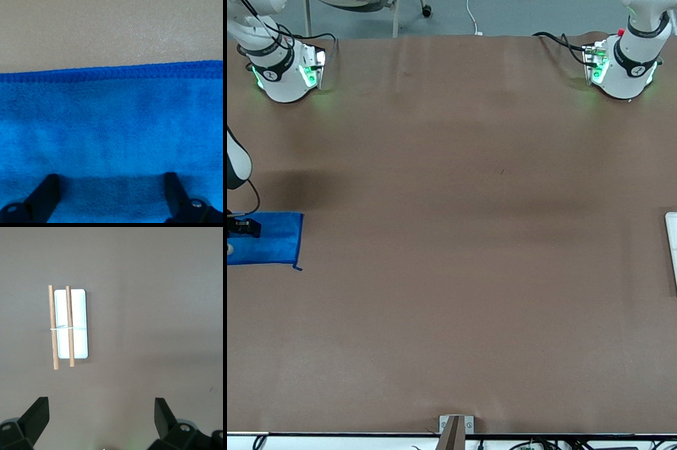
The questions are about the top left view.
Q1. Find: distance between gripper tips and the towel at column 124, row 120.
A1. about 5.8 centimeters

